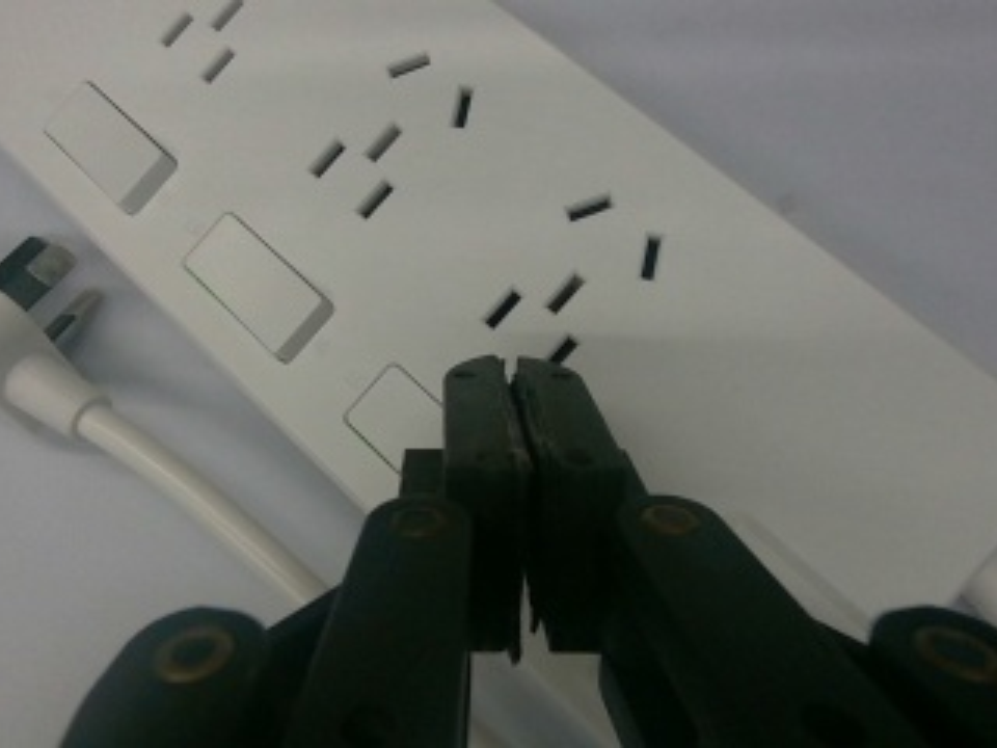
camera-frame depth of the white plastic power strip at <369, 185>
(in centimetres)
12.4 centimetres
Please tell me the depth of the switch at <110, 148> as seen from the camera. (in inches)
5.2 inches
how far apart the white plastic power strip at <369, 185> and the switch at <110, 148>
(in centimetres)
5.4 centimetres
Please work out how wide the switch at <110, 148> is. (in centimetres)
1.3 centimetres
